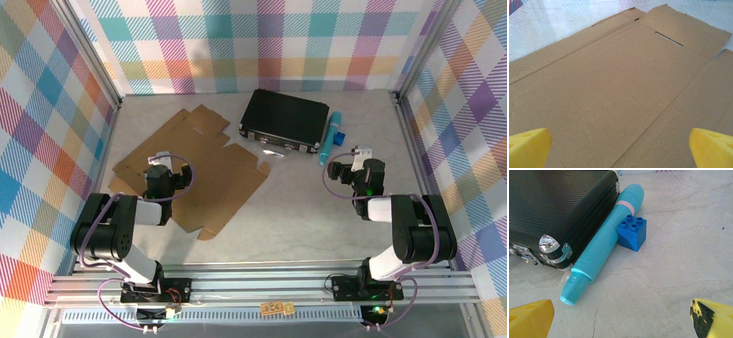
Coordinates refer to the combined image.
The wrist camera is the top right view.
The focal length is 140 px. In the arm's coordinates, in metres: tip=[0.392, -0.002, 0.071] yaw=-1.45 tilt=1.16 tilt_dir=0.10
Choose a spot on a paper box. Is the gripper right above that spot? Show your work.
Paper box: pixel (613, 81)
Going straight down, the gripper lands at: (617, 155)
Offset right in the image ≈ -0.006 m
Offset up in the image ≈ 0.092 m
Image right, in the arm's axes = (cos(yaw), sin(yaw)) = (cos(-1.45), sin(-1.45)) = (0.121, -0.993)
Image up, in the arm's axes = (-sin(yaw), cos(yaw)) = (0.993, 0.121)
Move = offset right × image right + offset up × image up = -0.006 × (0.121, -0.993) + 0.092 × (0.993, 0.121) = (0.091, 0.017) m
New position = tip + move = (0.392, -0.002) + (0.091, 0.017) = (0.483, 0.015) m
Distance to move = √(0.091² + 0.017²) = 0.093 m
Lined up (within 0.02 m)? 0.093 ≥ 0.02, so no
